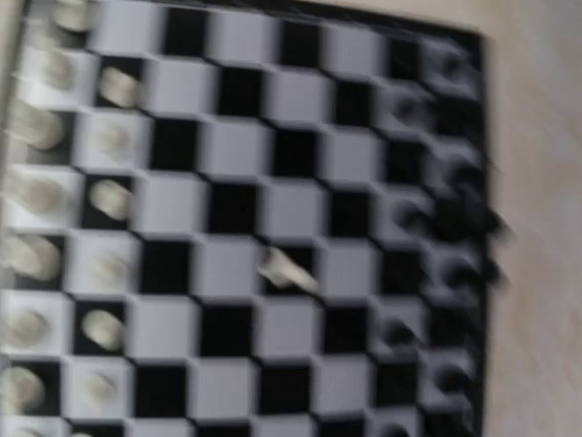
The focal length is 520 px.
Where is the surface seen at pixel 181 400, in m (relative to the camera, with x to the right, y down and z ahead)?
(-0.055, 0.092, 0.251)

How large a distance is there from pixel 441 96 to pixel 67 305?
0.788 feet

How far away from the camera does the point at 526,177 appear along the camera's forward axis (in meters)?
0.33

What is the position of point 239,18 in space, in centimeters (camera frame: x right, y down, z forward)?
(-2.8, -11.0, 27.5)

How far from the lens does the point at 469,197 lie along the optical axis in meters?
0.30

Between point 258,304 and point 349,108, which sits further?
point 349,108

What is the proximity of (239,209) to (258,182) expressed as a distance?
1.8 centimetres

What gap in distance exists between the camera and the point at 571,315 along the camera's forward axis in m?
0.33

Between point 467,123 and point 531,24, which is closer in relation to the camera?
point 467,123

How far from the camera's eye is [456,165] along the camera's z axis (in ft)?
0.98

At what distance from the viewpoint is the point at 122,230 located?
0.824 ft

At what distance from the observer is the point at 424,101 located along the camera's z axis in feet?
0.98

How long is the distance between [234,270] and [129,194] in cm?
6.6

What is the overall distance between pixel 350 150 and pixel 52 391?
20.1 cm

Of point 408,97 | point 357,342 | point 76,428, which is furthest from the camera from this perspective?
point 408,97

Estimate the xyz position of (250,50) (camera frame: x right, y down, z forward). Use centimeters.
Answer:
(-2.2, -9.2, 27.5)

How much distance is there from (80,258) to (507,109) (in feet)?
0.93

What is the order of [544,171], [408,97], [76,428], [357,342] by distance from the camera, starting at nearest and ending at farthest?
[76,428], [357,342], [408,97], [544,171]

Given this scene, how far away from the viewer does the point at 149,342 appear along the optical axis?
25.0 centimetres

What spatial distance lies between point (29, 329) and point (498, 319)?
275 millimetres

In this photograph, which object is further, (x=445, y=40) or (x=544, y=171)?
(x=544, y=171)

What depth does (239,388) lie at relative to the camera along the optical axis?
25.9 centimetres

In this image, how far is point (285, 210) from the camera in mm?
272
